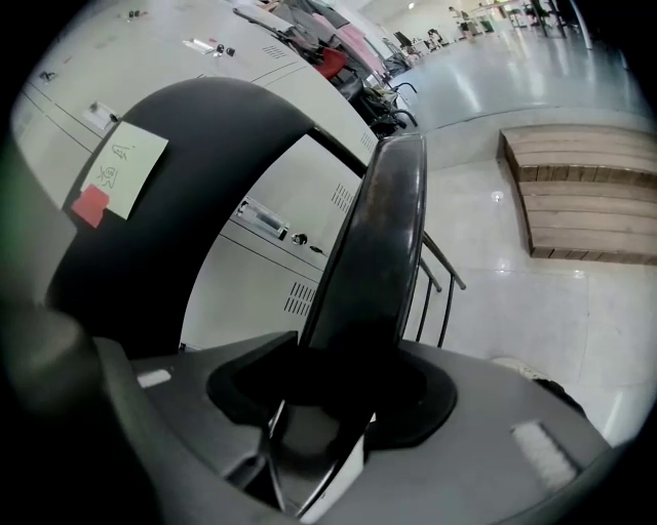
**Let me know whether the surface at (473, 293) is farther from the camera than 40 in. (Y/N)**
N

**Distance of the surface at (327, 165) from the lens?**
37.9 cm

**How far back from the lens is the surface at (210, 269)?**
22.5 cm

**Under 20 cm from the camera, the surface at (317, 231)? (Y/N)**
N

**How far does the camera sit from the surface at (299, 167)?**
32.6 cm

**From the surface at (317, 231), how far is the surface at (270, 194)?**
13.6 cm

